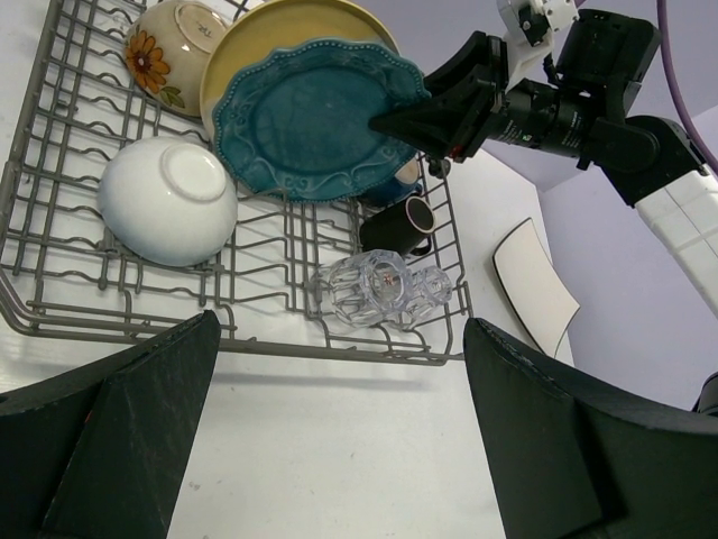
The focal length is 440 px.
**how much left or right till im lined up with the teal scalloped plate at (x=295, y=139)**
Left by 6 centimeters.

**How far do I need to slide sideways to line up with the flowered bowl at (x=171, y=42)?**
Left by 17 centimeters.

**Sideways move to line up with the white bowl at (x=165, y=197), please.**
Left by 15 centimeters.

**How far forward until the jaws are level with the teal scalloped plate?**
About 29 centimeters.

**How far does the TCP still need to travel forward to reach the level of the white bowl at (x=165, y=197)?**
About 18 centimeters.

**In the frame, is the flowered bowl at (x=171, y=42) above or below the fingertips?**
Above.

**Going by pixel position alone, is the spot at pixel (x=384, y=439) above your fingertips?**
No.

